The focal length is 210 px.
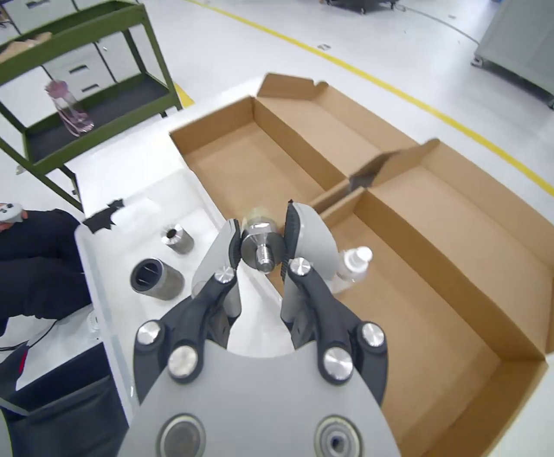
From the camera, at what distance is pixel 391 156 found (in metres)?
0.31

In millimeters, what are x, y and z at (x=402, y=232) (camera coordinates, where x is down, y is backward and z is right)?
(21, -313, 208)

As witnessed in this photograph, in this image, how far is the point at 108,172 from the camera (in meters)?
0.49

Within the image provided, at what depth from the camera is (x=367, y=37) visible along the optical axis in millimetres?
2051

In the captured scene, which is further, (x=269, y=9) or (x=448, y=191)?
(x=269, y=9)

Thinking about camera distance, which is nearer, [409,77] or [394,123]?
[394,123]

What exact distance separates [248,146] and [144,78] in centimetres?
97.9

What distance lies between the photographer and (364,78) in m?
1.66

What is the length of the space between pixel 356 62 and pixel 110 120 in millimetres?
2015

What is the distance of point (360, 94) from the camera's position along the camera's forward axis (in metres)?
1.54

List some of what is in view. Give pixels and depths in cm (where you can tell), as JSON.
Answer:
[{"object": "metal threaded fitting", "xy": [259, 250]}, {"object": "green shelf cart", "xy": [121, 103], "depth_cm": 94.6}]

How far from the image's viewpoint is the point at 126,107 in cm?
92.6

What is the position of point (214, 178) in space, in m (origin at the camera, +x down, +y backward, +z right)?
(-0.088, -0.451, -0.117)

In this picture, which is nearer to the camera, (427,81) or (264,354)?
(264,354)

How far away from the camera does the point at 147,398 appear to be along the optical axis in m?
0.05

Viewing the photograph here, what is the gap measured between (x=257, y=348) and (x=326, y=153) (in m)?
0.34

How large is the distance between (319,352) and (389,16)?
3738 mm

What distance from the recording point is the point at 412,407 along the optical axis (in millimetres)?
243
